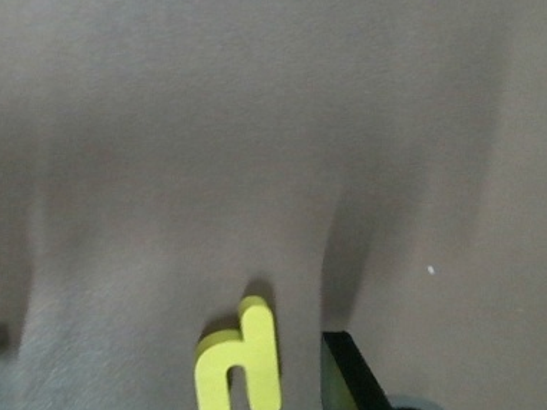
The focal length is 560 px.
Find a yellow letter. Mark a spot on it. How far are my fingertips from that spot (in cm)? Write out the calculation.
Where the fingertips would meet: pixel (158, 341), depth ≈ 16.4 cm
Yellow letter: pixel (247, 349), depth ≈ 15.1 cm
Ahead = object depth - fingertip depth = 15.1 - 16.4 = -1.3 cm
Right of the fingertips ≈ 2.5 cm
Down from the fingertips ≈ -0.3 cm
Straight-line distance = √(ahead² + right² + down²) = √((-1.3)² + 2.5² + (-0.3)²) = 2.8 cm
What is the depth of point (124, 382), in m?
0.157
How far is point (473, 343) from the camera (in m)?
0.162
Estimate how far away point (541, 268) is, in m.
0.161
